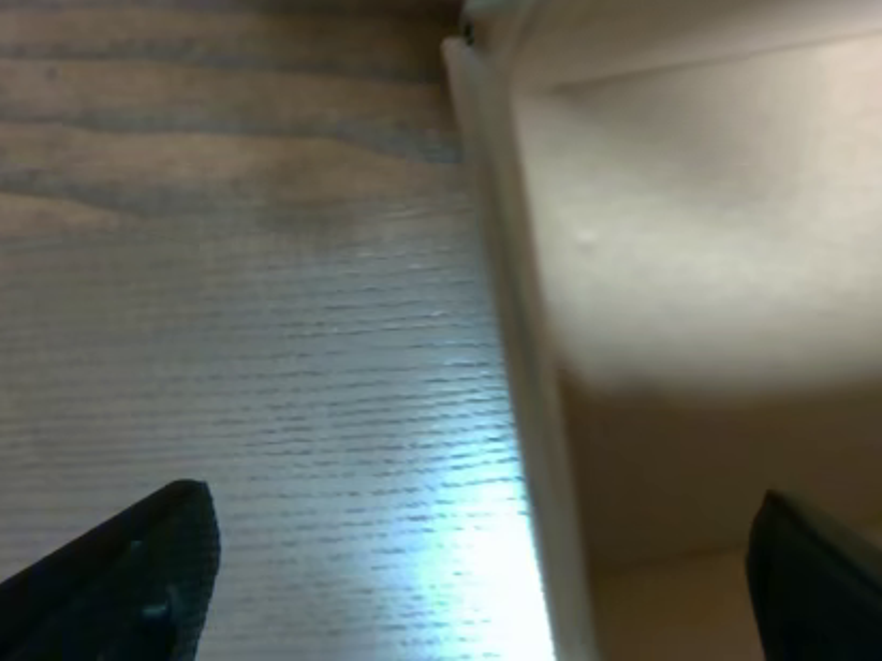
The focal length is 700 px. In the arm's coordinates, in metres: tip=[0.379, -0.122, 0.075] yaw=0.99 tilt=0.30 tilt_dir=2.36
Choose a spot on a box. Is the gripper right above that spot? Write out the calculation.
Box: pixel (805, 89)
Going straight down, the gripper lands at: (456, 352)
Offset right in the picture ≈ 0.085 m
Offset up in the picture ≈ 0.068 m
Picture right, in the arm's axes = (cos(yaw), sin(yaw)) = (cos(0.99), sin(0.99)) = (0.549, 0.836)
Picture up, in the arm's axes = (-sin(yaw), cos(yaw)) = (-0.836, 0.549)
Move = offset right × picture right + offset up × picture up = 0.085 × (0.549, 0.836) + 0.068 × (-0.836, 0.549) = (-0.010, 0.108) m
New position = tip + move = (0.379, -0.122) + (-0.010, 0.108) = (0.369, -0.014) m
Distance to move = √((-0.010)² + 0.108²) = 0.108 m
Lined up (within 0.02 m)? 0.108 ≥ 0.02, so no
